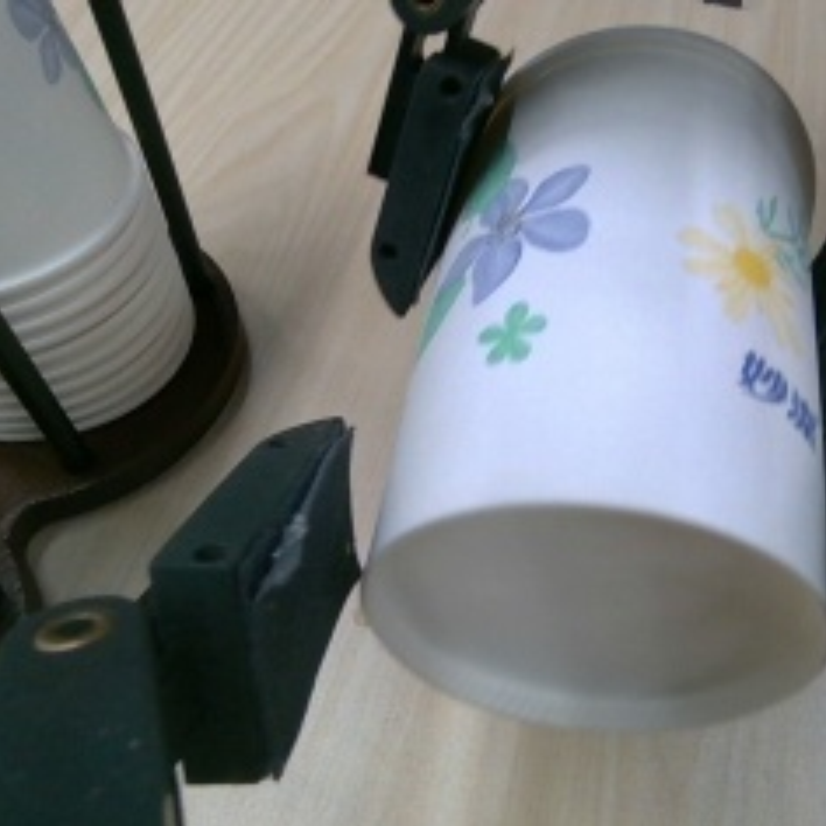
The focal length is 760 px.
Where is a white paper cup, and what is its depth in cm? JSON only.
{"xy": [596, 568], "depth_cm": 7.9}
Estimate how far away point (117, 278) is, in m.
0.176
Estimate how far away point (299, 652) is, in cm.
7.8
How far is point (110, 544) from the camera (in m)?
0.190
